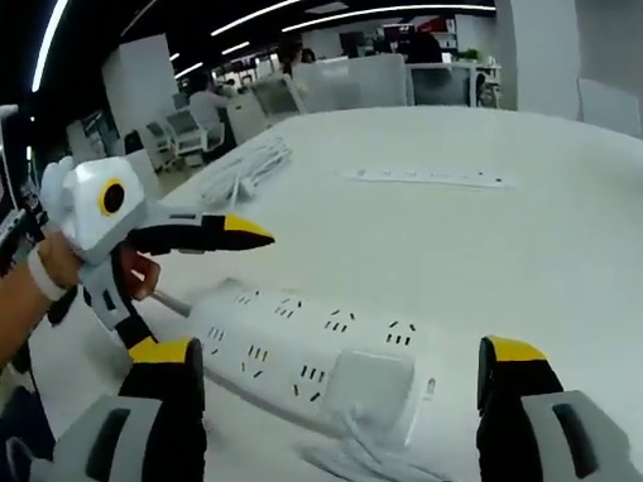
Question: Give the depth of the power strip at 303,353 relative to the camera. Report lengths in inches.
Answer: roughly 7in

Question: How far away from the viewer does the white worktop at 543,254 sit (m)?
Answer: roughly 0.21m

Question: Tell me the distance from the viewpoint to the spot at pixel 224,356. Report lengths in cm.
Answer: roughly 18cm

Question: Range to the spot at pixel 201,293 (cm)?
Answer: roughly 28cm

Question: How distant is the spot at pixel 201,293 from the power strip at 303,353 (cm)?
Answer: roughly 17cm

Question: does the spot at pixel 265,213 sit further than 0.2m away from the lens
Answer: yes

